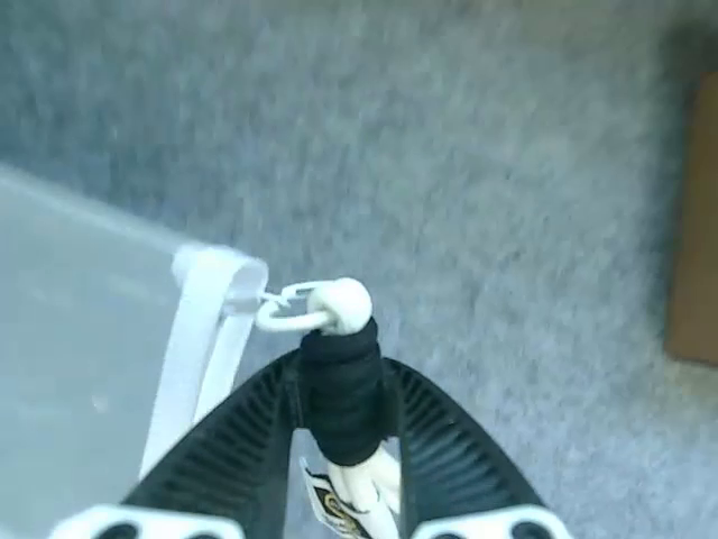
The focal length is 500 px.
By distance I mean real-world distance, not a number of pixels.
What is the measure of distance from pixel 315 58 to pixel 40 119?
4.69 inches

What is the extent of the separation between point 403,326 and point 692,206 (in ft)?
0.57

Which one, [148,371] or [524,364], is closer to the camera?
[148,371]

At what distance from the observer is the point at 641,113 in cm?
27.3

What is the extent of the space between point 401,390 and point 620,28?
0.843 ft

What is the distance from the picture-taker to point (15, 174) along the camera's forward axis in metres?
0.21

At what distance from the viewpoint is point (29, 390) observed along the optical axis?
0.20m

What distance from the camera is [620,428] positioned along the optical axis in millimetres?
262

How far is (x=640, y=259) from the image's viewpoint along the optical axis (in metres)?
0.27

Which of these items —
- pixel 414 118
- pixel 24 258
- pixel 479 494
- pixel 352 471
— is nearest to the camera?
pixel 479 494

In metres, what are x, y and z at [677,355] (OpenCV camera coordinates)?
(0.161, 0.045, 0.268)

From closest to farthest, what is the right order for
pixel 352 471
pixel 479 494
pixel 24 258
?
pixel 479 494 < pixel 352 471 < pixel 24 258

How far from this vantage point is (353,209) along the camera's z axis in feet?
0.78

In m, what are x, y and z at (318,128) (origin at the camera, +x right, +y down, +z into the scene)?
(-0.025, -0.065, 0.234)

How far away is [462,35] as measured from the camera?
251 mm

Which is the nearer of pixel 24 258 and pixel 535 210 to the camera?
pixel 24 258

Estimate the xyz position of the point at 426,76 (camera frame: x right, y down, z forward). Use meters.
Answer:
(0.026, -0.094, 0.247)

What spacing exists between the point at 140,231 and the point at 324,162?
8.6 centimetres

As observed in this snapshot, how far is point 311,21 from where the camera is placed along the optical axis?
0.769ft

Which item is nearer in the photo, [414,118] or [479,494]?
[479,494]

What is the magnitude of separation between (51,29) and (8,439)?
0.17 m

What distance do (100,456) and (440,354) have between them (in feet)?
0.50

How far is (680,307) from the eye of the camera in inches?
10.59
